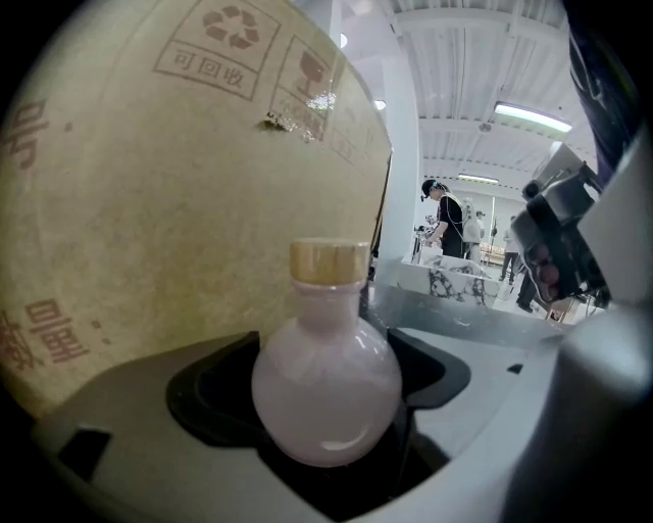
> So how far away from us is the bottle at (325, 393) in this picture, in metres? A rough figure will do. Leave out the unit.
0.06
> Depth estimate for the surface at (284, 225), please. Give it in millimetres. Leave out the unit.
102
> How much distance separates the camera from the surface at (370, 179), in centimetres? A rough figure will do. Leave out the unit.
22
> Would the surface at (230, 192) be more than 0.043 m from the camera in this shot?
Yes
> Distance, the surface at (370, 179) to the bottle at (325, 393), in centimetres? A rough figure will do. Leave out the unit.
25
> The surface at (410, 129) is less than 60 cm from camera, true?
No
